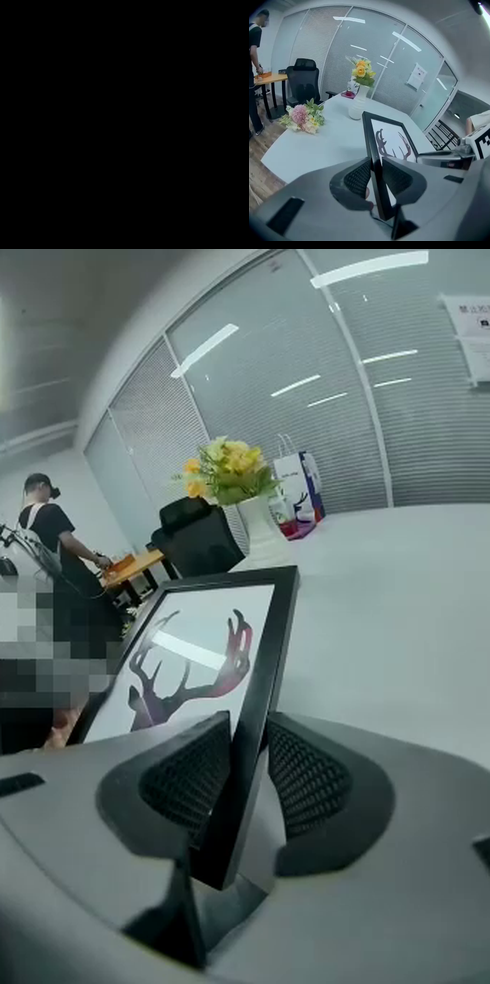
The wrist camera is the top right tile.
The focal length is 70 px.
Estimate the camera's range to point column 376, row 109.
approx. 67.2 centimetres
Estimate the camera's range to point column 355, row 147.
approx. 26.8 centimetres
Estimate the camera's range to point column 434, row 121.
approx. 156.4 centimetres
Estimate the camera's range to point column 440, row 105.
approx. 142.3 centimetres
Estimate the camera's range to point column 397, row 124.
approx. 19.2 centimetres
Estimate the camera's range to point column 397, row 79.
approx. 114.6 centimetres
